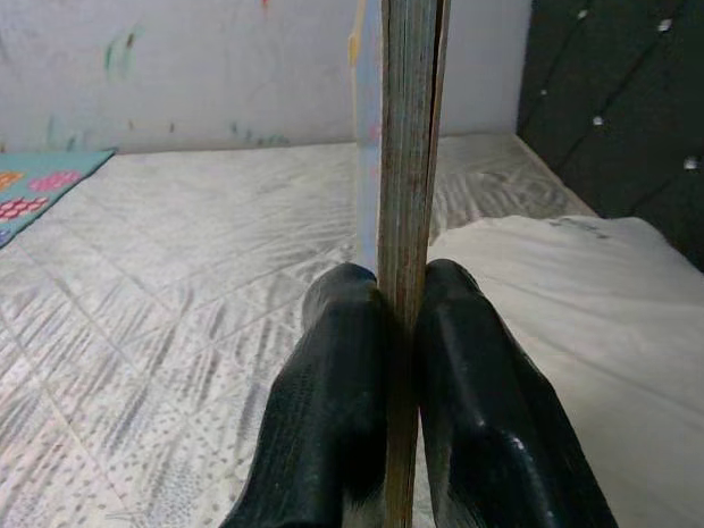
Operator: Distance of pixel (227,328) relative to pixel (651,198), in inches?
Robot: 29.4
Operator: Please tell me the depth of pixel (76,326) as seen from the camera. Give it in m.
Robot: 0.742
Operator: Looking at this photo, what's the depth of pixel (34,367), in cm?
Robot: 66.8
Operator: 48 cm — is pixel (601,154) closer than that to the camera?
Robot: no
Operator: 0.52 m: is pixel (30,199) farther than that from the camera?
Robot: yes
